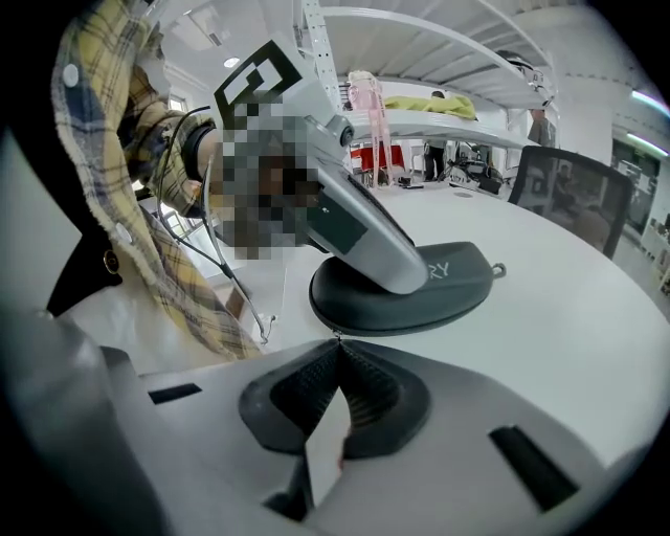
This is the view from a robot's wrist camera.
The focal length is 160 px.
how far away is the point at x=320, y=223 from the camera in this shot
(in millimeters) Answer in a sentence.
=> The camera is 98 mm from the point at x=320, y=223.
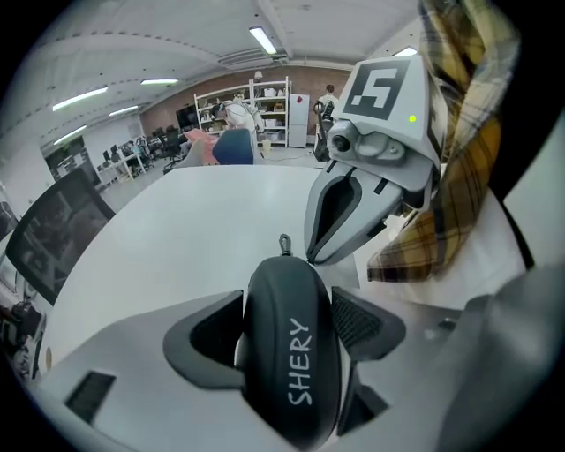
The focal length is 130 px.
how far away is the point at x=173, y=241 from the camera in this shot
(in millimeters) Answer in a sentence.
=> The camera is 189 mm from the point at x=173, y=241.
